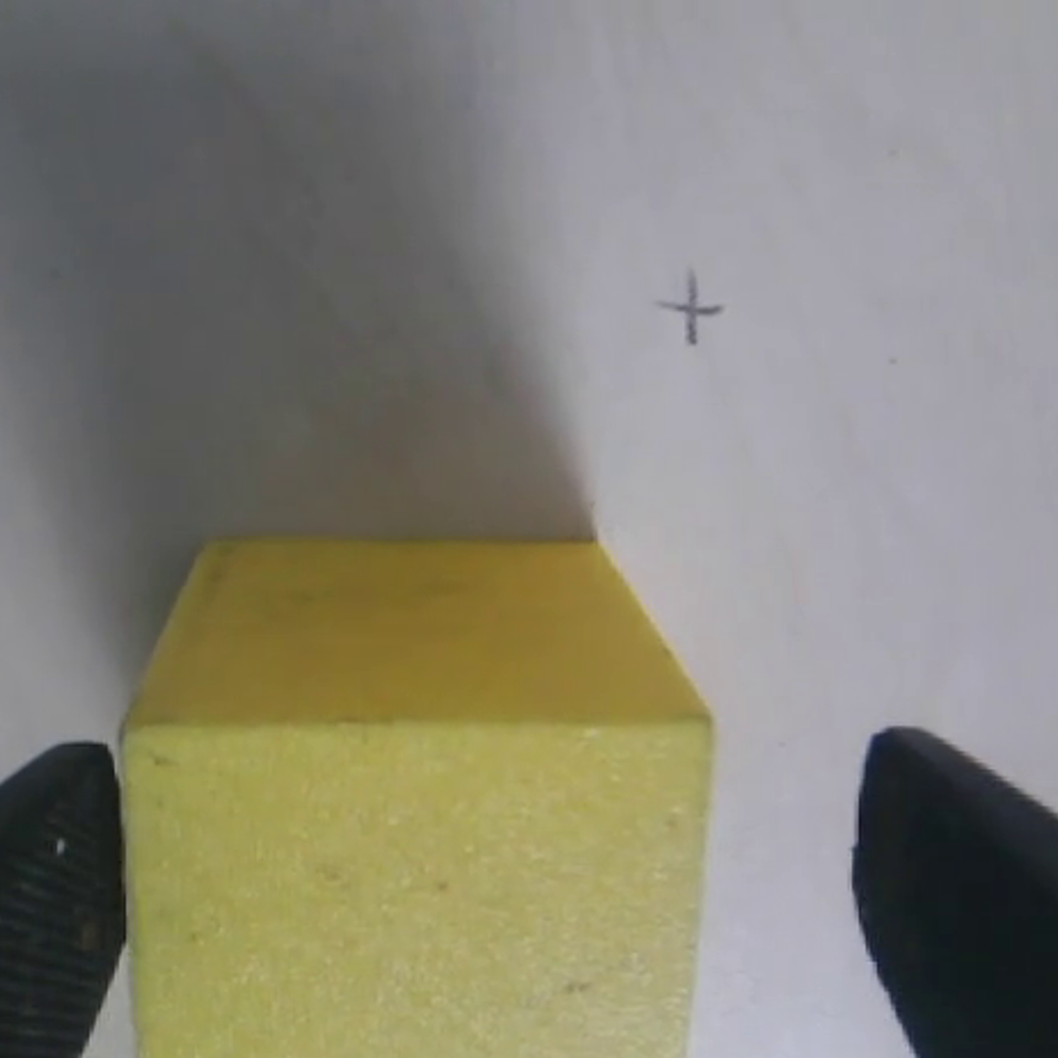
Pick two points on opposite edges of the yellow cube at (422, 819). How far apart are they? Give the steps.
Actual span ~ 5.9 cm
Edges: (124, 819), (706, 819)
Apparent span = 706 - 124 = 582 px
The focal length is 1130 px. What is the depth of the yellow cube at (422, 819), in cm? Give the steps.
Distance from the camera = focal length * actual span / apparent span = 1130 * 5.9 / 582 = 11.5 cm
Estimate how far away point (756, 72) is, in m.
0.158
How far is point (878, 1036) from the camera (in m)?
0.104
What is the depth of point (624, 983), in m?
0.122
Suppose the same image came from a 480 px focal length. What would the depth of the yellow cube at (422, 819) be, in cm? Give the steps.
Distance from the camera = focal length * actual span / apparent span = 480 * 5.9 / 582 = 4.9 cm
